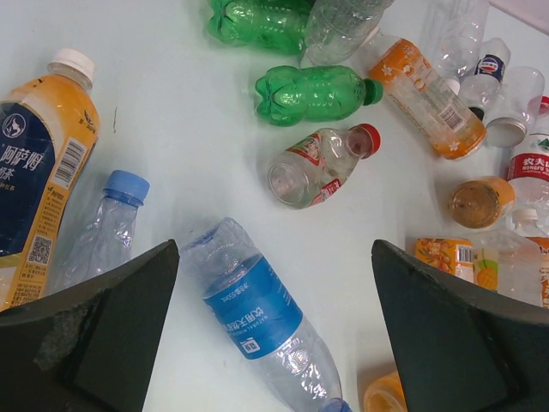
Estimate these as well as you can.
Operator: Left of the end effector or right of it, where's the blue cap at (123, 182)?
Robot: Left.
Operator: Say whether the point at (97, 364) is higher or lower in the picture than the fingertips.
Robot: Lower.
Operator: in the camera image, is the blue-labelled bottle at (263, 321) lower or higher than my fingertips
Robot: Lower.
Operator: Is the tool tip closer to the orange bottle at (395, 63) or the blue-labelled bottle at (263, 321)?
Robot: The blue-labelled bottle.
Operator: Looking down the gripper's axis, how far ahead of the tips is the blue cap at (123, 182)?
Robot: 4.2 inches.
